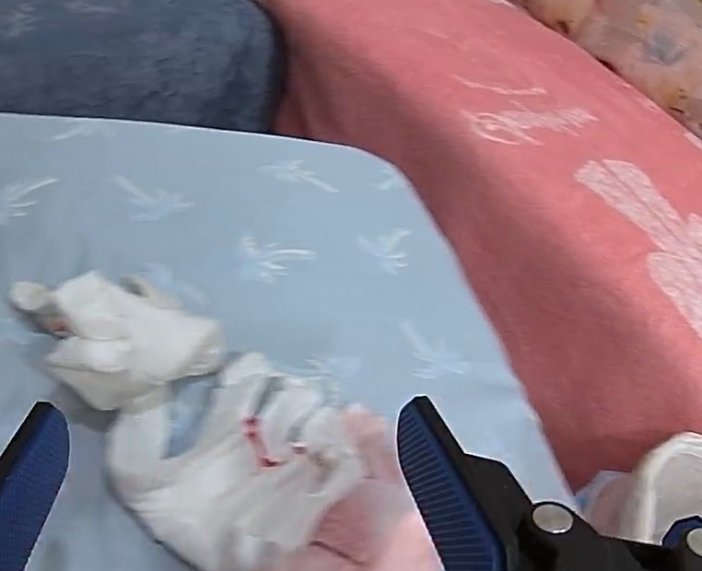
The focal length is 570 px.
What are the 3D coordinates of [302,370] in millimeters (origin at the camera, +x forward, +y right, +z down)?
(306, -26, 46)

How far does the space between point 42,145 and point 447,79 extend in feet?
1.32

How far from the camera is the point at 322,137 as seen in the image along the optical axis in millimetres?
662

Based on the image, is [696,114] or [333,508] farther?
[696,114]

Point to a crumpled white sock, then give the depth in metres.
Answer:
[129,346], 0.211 metres

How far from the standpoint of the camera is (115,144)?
371 mm

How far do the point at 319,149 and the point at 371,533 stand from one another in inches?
12.54

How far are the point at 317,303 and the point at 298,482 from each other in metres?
0.14

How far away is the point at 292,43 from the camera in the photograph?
2.153 ft

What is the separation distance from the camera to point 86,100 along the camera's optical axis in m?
0.53

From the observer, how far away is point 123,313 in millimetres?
221

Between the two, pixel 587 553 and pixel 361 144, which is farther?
pixel 361 144

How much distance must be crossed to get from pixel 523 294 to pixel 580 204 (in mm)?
97

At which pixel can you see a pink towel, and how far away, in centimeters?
[592,210], 48.7 centimeters

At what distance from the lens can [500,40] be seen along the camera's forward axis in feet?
2.52

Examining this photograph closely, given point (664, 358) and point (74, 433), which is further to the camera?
point (664, 358)

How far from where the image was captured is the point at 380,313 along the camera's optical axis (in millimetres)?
362

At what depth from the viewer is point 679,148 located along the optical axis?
79.2 centimetres

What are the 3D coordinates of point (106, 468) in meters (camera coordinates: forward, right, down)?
(0.225, -0.105, 0.083)

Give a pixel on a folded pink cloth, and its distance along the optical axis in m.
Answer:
[352,570], 0.237 m
